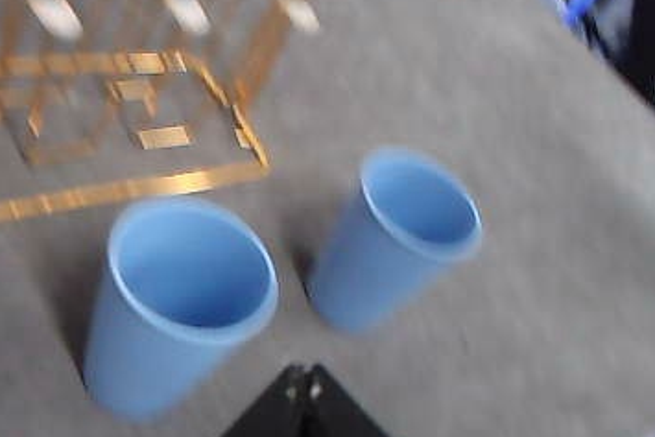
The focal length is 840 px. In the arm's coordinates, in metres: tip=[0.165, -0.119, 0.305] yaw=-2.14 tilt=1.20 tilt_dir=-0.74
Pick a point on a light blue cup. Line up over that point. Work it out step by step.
Light blue cup: at (189, 283)
Spot straight below the gripper: below the picture
Gap right in the picture ≈ 0.030 m
Gap up in the picture ≈ 0.227 m
Picture right, in the arm's axes = (cos(yaw), sin(yaw)) = (cos(-2.14), sin(-2.14)) = (-0.539, -0.842)
Picture up, in the arm's axes = (-sin(yaw), cos(yaw)) = (0.842, -0.539)
Move = gap right * picture right + gap up * picture up = 0.030 * (-0.539, -0.842) + 0.227 * (0.842, -0.539) = (0.175, -0.148) m
Target = tip + move = (0.165, -0.119) + (0.175, -0.148) = (0.340, -0.267) m
Distance to move = sqrt(0.175^2 + (-0.148)^2) = 0.229 m
Lined up before moving (within 0.02 m)? 0.229 >= 0.02, so no
